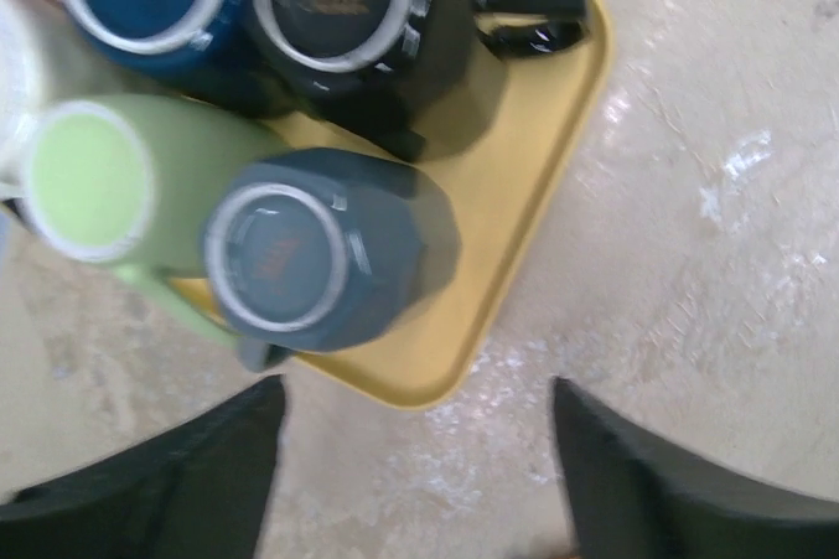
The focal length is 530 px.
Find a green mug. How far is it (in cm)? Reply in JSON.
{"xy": [134, 160], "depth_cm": 18.4}
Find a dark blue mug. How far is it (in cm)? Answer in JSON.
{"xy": [177, 40], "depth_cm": 19.2}
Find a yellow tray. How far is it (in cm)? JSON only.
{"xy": [498, 180], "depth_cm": 26.1}
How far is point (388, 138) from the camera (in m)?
0.206
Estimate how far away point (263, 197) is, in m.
0.166
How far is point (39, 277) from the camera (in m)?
0.323
